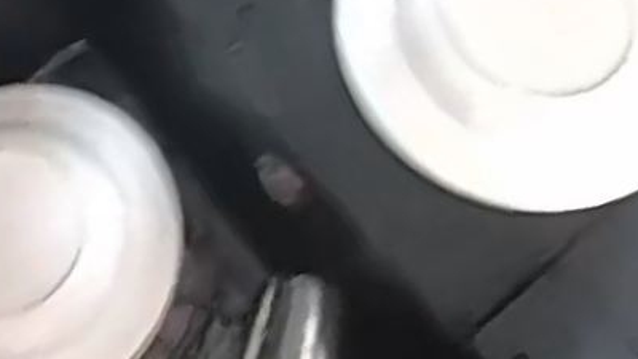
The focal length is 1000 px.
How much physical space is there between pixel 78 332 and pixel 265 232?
144 millimetres

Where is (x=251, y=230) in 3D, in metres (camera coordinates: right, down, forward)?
(-0.049, 0.036, 0.718)

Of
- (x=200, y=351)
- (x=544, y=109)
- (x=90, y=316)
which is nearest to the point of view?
(x=544, y=109)

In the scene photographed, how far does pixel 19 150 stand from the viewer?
669 millimetres

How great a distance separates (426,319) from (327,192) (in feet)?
0.306

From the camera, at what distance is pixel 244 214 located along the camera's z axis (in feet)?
2.322

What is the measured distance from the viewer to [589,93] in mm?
604

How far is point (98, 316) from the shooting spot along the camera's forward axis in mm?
660

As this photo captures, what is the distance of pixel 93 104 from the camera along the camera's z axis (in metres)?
0.688

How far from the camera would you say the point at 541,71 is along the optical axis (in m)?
0.594

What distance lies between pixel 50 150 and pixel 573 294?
34.2 cm

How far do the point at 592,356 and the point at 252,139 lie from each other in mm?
231

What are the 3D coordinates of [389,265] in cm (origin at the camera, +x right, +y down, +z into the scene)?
(4.0, 5.0, 61.7)

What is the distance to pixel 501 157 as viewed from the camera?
1.961ft

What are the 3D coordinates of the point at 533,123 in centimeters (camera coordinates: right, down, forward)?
(12.0, -3.3, 59.5)

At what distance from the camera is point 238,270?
782mm

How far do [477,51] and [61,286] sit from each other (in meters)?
0.308

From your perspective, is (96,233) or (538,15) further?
(96,233)

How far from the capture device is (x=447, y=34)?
59.0 cm

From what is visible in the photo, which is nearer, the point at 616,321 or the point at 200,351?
the point at 616,321

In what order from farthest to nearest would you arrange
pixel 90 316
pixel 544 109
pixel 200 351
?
1. pixel 200 351
2. pixel 90 316
3. pixel 544 109

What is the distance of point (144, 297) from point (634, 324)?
296 millimetres

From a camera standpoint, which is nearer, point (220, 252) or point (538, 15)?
point (538, 15)
